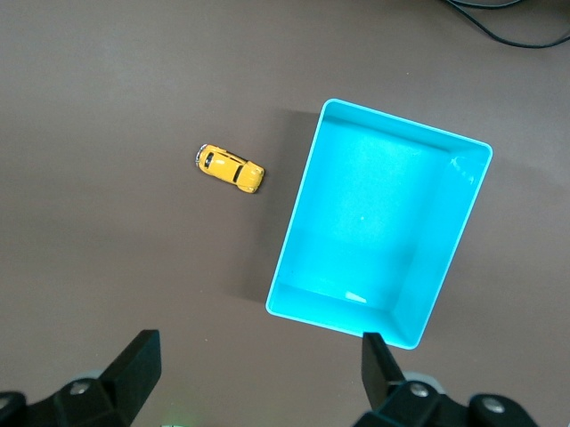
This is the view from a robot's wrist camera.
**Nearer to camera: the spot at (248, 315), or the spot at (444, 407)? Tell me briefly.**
It's the spot at (444, 407).

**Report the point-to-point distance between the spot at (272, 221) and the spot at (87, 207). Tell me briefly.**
approx 32 cm

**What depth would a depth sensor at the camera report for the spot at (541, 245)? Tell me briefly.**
Estimated at 59 cm.

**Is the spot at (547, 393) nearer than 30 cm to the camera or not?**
No

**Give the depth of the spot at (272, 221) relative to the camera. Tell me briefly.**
59 cm, roughly.

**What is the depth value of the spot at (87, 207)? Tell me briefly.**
I'd say 59 cm.

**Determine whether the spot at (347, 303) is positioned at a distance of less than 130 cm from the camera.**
Yes

